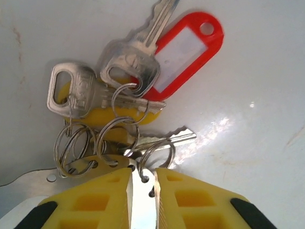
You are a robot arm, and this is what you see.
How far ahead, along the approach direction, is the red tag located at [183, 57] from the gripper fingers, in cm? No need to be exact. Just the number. 3
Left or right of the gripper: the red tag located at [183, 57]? right
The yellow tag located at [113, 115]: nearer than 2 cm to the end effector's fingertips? No
